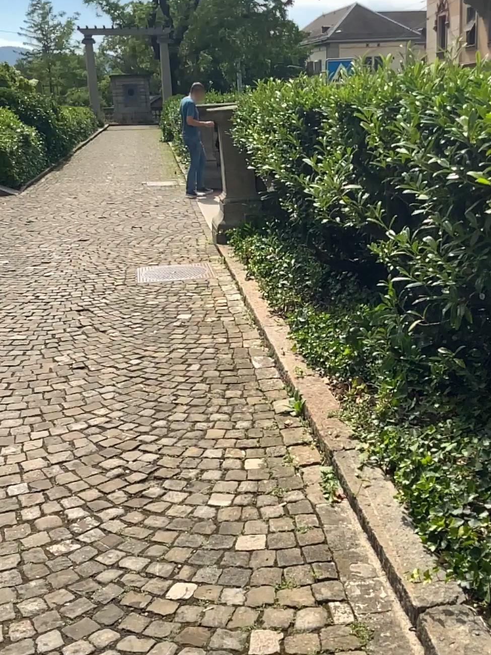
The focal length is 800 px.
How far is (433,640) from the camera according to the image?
2074mm

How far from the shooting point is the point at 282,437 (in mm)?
3585

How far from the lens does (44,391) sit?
4.32 metres

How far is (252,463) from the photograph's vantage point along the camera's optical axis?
334 centimetres

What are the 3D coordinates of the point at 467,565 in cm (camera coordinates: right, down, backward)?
(65, 70, -231)

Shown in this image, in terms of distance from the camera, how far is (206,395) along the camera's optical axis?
417 cm

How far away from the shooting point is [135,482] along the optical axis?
10.6 feet

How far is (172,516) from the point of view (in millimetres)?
2949

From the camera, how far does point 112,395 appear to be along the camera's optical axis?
4.23 m

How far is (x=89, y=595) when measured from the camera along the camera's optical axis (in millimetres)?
2473

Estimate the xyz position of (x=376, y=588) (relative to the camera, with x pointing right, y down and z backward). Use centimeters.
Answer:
(40, 79, -239)

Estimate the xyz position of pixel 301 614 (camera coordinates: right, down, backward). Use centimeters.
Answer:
(16, 84, -232)
